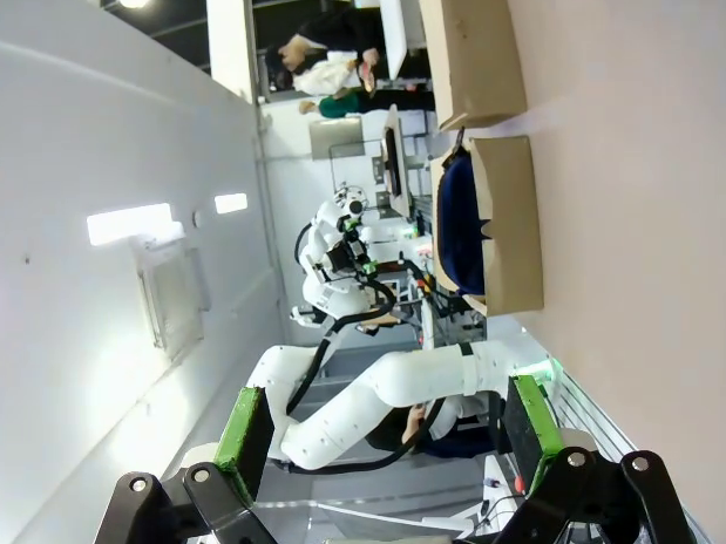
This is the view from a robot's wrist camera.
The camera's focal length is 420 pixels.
Operator: Distance of the surface at (584, 109) relative to the surface at (626, 467)?
Robot: Approx. 39 cm
Operator: is the surface at (134, 453) behind the surface at (488, 189) depth-wise
Robot: Yes
Operator: In terms of distance from the camera, does the surface at (636, 473) exceed the surface at (79, 116)?
Robot: No
